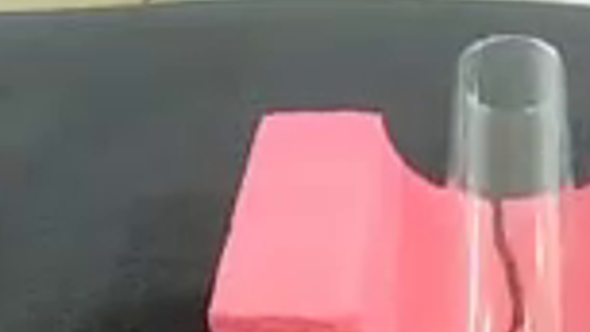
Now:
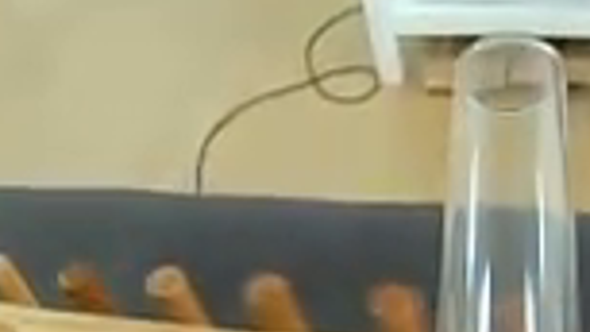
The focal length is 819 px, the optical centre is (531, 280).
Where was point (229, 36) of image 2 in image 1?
[62, 7]
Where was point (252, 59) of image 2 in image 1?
hidden
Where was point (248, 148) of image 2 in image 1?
hidden
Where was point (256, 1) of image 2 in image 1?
out of view
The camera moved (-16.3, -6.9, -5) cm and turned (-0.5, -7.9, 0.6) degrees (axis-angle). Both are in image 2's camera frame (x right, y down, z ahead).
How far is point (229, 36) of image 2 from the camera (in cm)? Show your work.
In image 1: (62, 7)
Lens distortion: too large to triangulate
Estimated depth ≈ 185.9 cm
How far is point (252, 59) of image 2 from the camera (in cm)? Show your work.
In image 1: hidden, so can't triangulate
Estimated depth ≈ 177.2 cm
